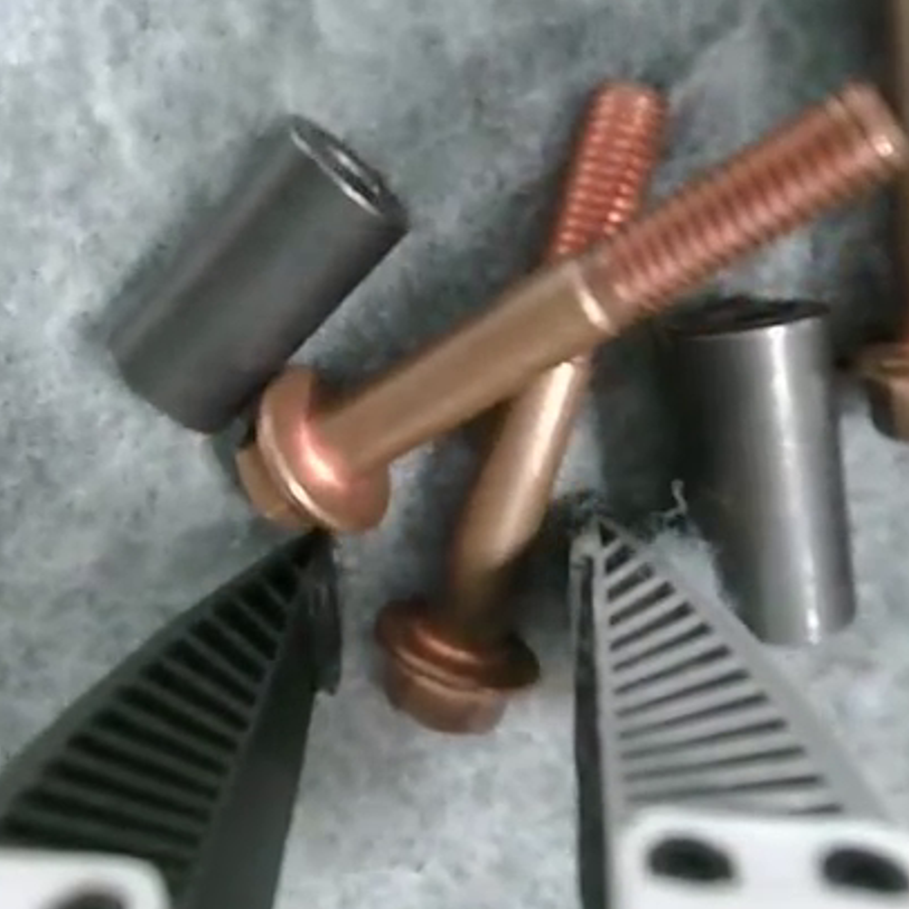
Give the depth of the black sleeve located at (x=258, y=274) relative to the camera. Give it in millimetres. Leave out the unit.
108

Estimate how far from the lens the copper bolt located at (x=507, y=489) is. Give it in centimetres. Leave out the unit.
11.0

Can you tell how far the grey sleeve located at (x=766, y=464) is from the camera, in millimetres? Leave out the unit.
97

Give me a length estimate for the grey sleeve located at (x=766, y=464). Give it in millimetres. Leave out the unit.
36

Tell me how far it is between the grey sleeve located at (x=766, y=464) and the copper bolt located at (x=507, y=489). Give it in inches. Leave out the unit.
1.1

